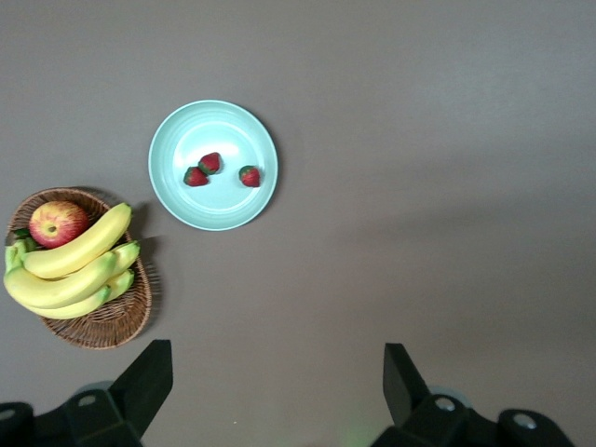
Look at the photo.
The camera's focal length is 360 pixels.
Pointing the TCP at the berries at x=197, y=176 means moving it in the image up.
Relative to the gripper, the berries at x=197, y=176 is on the left.
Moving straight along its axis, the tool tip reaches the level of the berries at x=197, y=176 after 396 mm.
